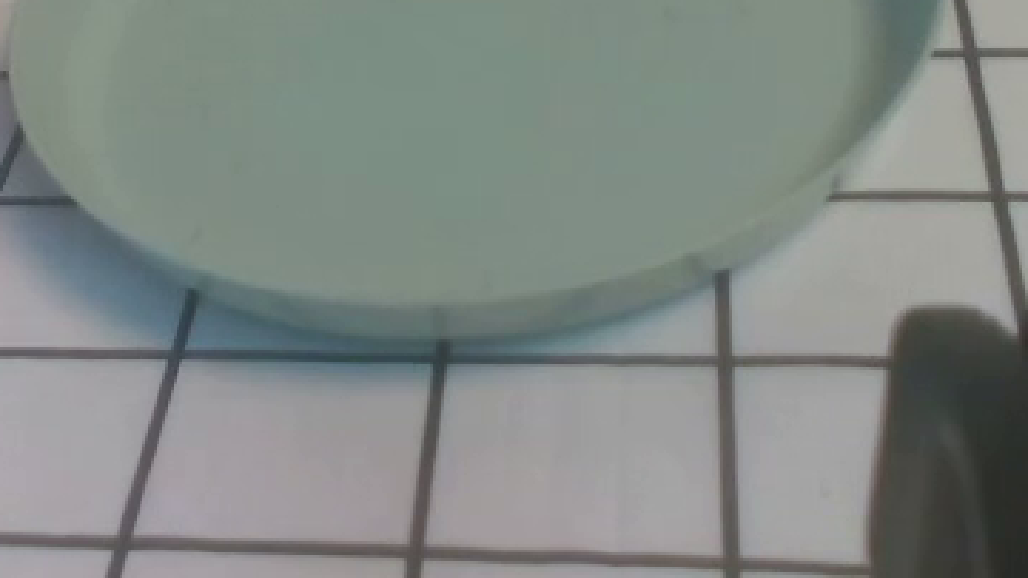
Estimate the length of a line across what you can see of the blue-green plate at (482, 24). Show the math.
Real span ≈ 18.6 cm
Edge pixels: (8, 75), (939, 2)
Span in pixels = √((939 - 8)² + (75 - 2)²) = 934 px
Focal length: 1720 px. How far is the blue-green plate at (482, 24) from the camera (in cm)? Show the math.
Depth = focal length × real span / span in pixels = 1720 × 18.6 / 934 = 34.3 cm
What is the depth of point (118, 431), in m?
0.30
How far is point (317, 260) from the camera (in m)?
0.32
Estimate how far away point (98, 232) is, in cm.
34.3
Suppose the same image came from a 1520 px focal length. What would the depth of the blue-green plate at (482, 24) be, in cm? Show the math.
Depth = focal length × real span / span in pixels = 1520 × 18.6 / 934 = 30.3 cm
